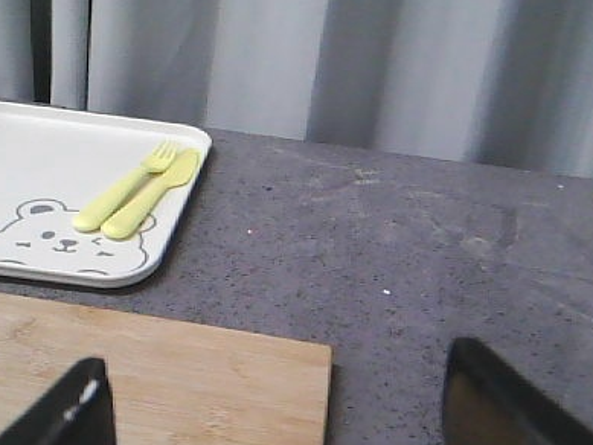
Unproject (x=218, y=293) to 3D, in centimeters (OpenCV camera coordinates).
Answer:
(-5.2, 4.7, 49.8)

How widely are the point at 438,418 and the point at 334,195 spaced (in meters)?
0.26

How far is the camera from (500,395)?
0.10 m

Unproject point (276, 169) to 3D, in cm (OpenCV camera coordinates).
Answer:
(-1.8, -4.7, 67.5)

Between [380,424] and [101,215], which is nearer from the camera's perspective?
[380,424]

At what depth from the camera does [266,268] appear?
0.53 meters

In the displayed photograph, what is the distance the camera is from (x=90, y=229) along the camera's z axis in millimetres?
538

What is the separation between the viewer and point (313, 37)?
2.321ft

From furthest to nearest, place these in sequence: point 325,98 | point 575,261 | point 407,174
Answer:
point 325,98 > point 407,174 > point 575,261

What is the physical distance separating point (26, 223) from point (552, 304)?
378 mm

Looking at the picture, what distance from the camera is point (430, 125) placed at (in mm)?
755

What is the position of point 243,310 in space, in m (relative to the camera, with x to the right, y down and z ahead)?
(-0.035, 0.057, 0.486)

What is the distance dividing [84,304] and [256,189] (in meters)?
0.21

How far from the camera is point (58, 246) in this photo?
51.9cm

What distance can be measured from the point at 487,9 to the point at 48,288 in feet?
1.51

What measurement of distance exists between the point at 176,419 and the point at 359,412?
103 mm

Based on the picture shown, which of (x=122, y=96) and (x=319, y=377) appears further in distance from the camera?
(x=122, y=96)

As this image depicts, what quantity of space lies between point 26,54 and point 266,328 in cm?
44.0

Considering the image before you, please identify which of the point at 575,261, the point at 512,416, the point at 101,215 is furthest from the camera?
the point at 575,261

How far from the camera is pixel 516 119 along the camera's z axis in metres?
0.76

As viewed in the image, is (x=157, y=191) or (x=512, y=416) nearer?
(x=512, y=416)

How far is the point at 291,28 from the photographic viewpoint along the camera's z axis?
712mm

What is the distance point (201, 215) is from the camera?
588 mm
